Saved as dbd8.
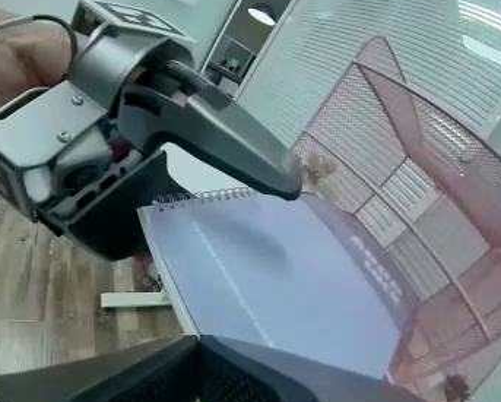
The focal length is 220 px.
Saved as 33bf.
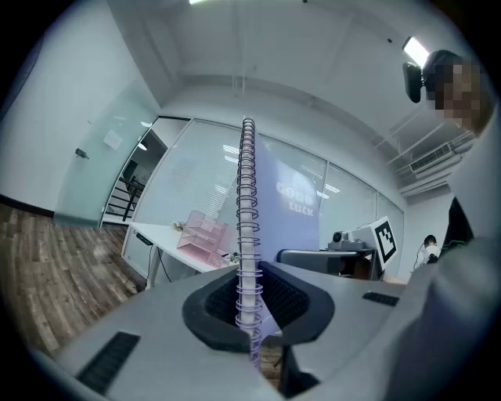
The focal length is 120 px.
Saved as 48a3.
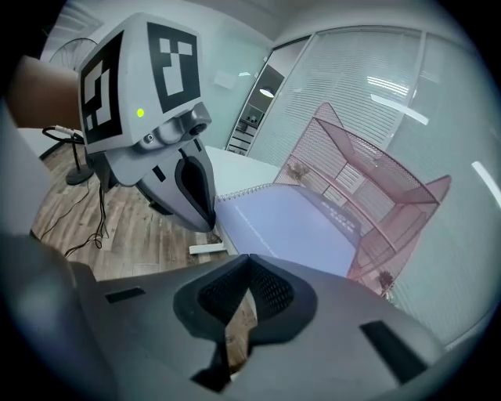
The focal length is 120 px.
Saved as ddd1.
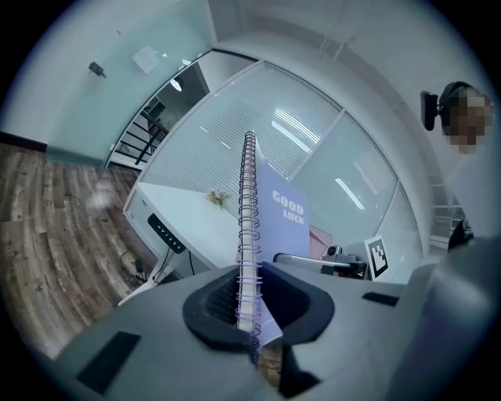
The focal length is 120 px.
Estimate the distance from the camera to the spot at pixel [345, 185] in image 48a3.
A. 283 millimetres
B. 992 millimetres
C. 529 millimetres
C. 529 millimetres
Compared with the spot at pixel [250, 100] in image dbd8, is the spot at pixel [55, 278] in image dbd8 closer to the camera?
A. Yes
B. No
A. Yes
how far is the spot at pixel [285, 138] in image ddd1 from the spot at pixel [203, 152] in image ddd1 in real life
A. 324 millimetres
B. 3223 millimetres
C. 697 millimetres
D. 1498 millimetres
C. 697 millimetres
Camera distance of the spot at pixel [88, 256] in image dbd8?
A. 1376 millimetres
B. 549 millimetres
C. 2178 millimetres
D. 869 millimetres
D. 869 millimetres
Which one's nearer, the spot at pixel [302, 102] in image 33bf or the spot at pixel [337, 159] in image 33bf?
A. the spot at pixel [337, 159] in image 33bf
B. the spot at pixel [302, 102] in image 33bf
A. the spot at pixel [337, 159] in image 33bf
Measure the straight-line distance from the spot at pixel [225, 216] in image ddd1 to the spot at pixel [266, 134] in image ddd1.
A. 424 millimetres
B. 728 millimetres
B. 728 millimetres
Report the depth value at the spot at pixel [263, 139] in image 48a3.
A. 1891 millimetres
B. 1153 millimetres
B. 1153 millimetres
